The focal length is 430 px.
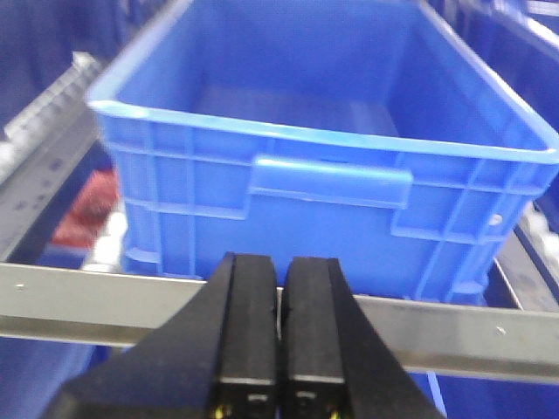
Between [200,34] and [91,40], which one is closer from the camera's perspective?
[200,34]

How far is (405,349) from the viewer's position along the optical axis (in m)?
0.382

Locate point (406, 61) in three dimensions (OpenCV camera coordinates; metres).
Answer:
(0.192, -0.181, 0.607)

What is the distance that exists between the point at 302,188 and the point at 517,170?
5.56 inches

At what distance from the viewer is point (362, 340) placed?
0.282 feet

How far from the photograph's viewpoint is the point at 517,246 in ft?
1.372

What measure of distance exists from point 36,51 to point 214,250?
0.391 m

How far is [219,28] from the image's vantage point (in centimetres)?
61.5

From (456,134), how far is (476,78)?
5.7 centimetres

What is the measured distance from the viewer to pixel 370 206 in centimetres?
29.8

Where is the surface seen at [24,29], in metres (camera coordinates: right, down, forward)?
(-0.295, -0.195, 0.525)

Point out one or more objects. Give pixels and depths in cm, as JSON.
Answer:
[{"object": "blue crate", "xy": [323, 157], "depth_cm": 29.2}, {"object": "steel shelf rail", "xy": [52, 298], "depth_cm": 36.3}]

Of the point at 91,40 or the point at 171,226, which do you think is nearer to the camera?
the point at 171,226

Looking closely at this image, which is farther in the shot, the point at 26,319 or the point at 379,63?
the point at 379,63

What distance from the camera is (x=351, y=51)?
627 mm

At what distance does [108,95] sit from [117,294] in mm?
167

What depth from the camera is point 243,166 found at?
300mm

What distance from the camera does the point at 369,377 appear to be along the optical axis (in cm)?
7.6
